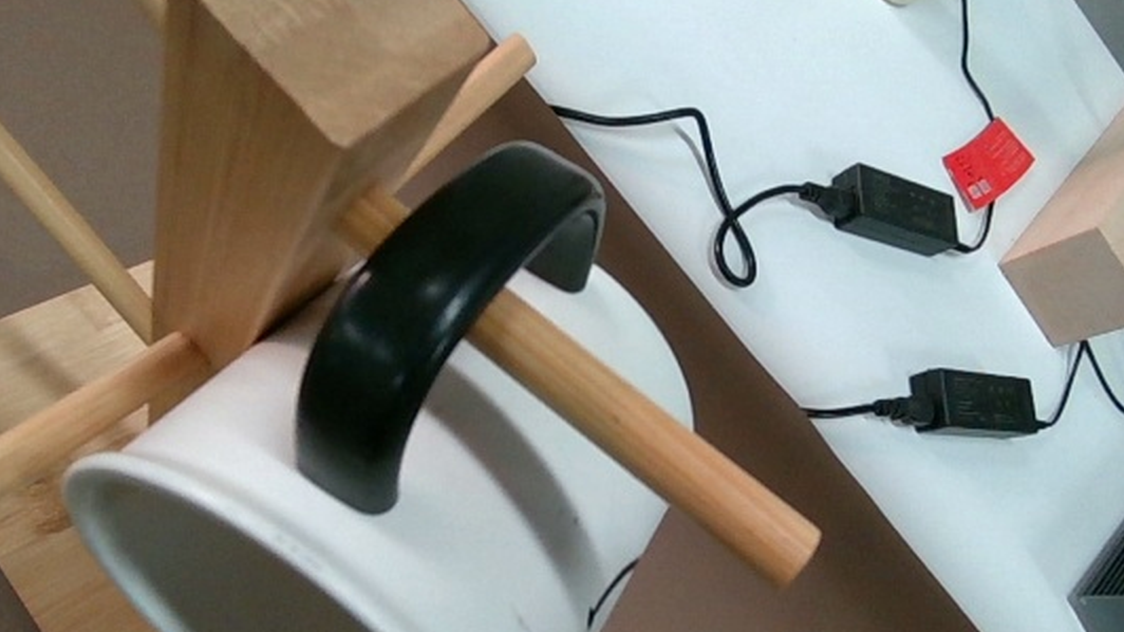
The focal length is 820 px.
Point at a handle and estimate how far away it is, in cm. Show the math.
Position in the image: (525, 206)
Endpoints: (302, 472), (569, 164)
Size in pixels = sqrt((569 - 302)^2 + (472 - 164)^2) = 408 px
True size ≈ 5.7 cm
Distance from the camera = focal length * true size / size in pixels = 820 * 5.7 / 408 = 11.5 cm
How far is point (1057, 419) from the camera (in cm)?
70.3
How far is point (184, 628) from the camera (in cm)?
17.0
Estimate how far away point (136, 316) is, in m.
0.233
